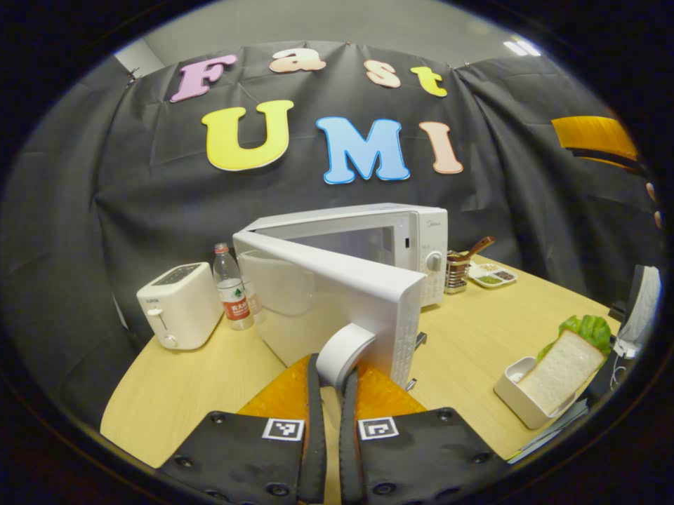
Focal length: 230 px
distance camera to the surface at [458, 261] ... 0.556 meters
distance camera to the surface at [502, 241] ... 0.970 meters
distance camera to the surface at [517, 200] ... 0.887 meters
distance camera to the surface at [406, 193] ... 0.850 meters
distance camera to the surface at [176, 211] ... 0.624 meters
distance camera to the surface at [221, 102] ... 0.609 meters
